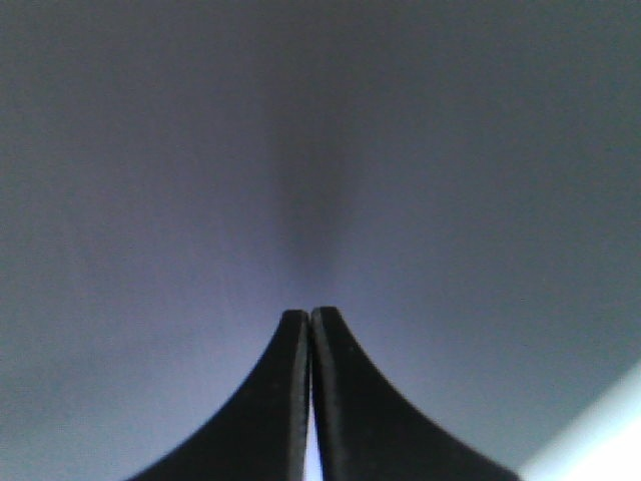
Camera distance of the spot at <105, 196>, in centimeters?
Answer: The depth is 11.7 cm.
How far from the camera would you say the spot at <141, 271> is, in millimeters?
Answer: About 125 mm from the camera.
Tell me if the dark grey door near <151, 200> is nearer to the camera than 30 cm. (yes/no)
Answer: yes
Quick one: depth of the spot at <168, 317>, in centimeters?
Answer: It's about 13.2 cm away.
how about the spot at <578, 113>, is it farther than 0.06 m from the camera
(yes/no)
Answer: yes
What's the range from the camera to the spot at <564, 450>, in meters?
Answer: Estimated at 0.169 m.
